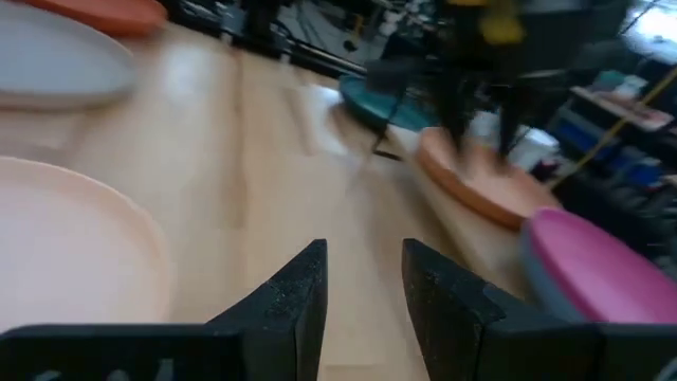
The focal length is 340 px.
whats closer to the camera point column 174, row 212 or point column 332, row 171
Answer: Point column 174, row 212 is nearer.
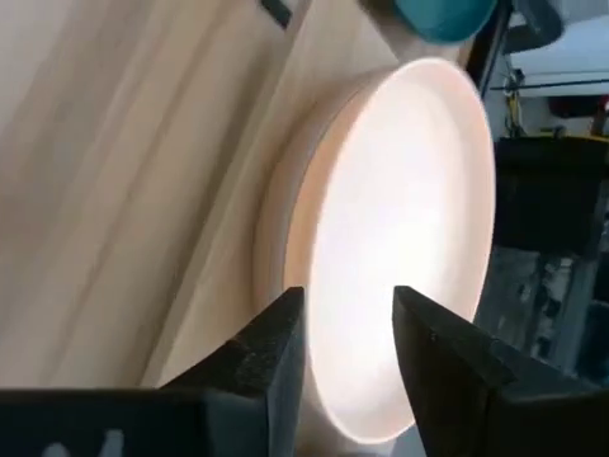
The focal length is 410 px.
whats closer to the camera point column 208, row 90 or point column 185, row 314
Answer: Point column 185, row 314 is nearer.
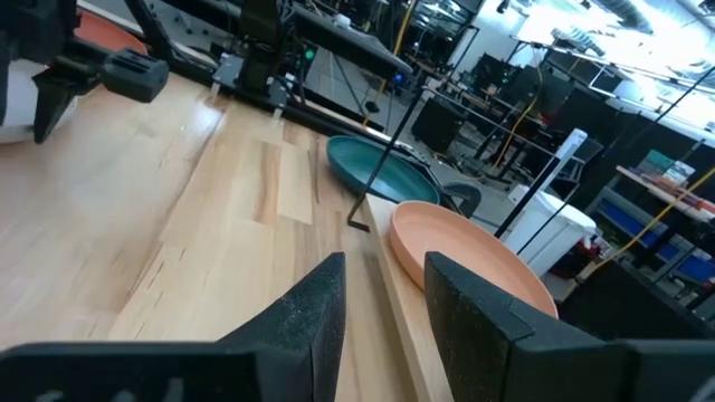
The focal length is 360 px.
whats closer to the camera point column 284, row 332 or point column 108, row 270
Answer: Point column 284, row 332 is nearer.
